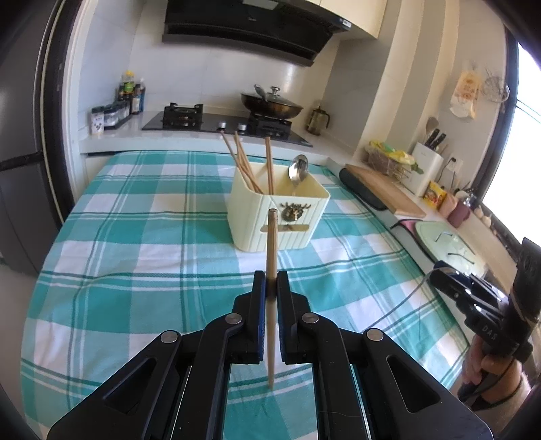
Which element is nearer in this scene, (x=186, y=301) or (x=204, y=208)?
(x=186, y=301)

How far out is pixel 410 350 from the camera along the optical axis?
26.3cm

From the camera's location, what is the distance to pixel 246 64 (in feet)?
3.12

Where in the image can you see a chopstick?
(272,257)

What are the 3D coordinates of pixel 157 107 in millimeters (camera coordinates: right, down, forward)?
(-647, -680, 953)

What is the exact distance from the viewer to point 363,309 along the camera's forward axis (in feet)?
1.09

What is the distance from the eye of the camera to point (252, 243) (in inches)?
14.44

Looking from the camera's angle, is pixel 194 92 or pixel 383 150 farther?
pixel 194 92

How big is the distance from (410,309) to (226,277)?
15.31 inches

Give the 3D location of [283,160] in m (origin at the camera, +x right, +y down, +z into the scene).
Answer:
(0.056, -0.247, 0.794)

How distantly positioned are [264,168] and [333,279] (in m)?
0.26

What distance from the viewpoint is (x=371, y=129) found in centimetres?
91.5

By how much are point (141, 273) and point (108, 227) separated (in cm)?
14.3

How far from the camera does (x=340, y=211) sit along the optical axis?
60.2 cm

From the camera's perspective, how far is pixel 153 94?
0.89 meters

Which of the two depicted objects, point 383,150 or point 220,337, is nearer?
point 220,337

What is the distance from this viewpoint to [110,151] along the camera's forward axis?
554 mm

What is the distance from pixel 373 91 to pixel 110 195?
45.77 inches
